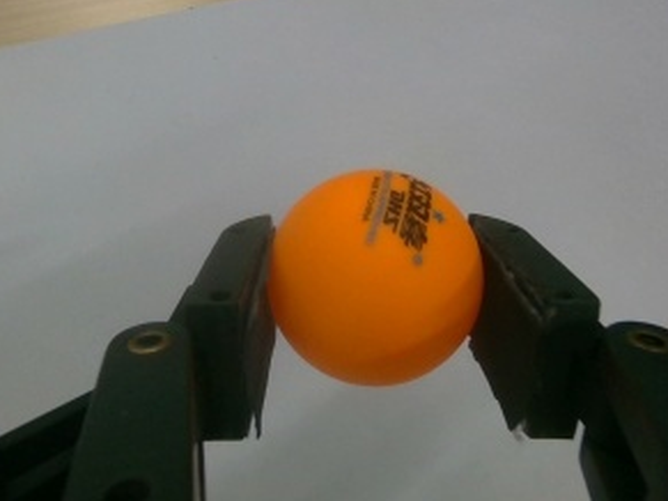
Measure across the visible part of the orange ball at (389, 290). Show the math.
Physical size ≈ 3.4 cm
Opposite edges: (299, 201), (452, 353)
Size in pixels = √((452 − 299)² + (353 − 201)²) = 216 px
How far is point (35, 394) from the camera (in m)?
0.171
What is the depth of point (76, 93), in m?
0.248
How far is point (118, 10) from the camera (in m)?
0.321
